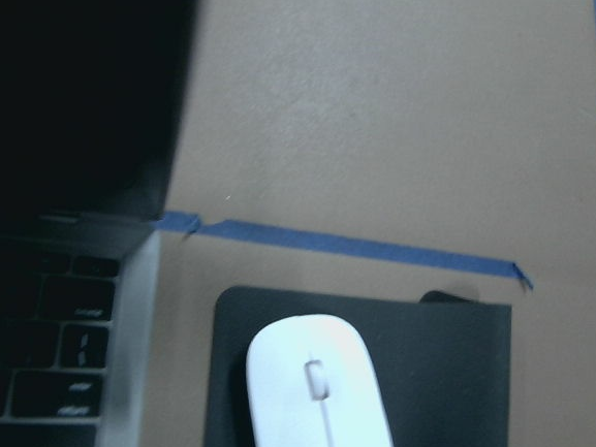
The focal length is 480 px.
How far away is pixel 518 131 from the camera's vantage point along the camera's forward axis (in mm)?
300

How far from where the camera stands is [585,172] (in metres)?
0.310

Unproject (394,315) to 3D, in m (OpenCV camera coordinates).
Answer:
(0.048, 0.046, 0.239)

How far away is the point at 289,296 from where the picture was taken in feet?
0.747

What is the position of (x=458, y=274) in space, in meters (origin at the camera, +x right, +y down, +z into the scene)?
(0.087, 0.028, 0.262)

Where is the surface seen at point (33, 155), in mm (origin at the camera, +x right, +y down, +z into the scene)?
(-69, -18, 125)

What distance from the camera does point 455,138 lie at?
0.282 meters

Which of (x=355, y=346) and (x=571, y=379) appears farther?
(x=571, y=379)

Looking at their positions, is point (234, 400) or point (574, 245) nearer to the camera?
point (234, 400)

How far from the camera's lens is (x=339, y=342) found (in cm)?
21.5

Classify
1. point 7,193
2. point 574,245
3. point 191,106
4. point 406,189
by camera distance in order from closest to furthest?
point 7,193 → point 191,106 → point 406,189 → point 574,245

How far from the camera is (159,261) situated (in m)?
0.215

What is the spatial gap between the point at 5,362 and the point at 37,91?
0.137 m

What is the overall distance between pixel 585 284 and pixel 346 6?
218 mm

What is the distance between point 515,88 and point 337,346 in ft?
0.687

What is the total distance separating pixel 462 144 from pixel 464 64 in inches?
2.14

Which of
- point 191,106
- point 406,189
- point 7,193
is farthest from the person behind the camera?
point 406,189

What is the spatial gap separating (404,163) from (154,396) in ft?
0.566

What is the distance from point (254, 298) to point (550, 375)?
0.173 meters

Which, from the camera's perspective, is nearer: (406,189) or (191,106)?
(191,106)

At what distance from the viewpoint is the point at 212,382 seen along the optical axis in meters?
0.208

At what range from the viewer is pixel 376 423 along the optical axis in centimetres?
21.0

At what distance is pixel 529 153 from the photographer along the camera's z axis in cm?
29.9
